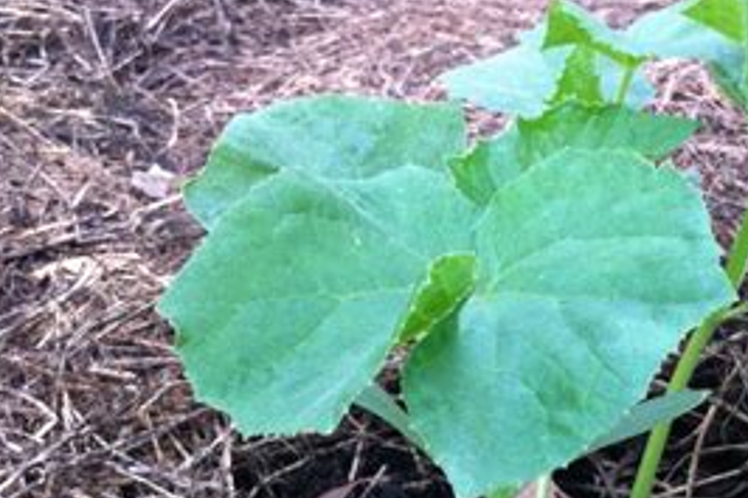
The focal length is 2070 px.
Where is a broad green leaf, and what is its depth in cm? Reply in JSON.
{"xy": [563, 316], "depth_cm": 38.7}
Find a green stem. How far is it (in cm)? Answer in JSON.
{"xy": [681, 378], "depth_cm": 45.8}
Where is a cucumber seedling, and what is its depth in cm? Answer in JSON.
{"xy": [566, 229], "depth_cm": 39.9}
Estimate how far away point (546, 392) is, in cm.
37.9
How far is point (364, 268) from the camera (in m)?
0.403
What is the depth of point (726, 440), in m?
0.513
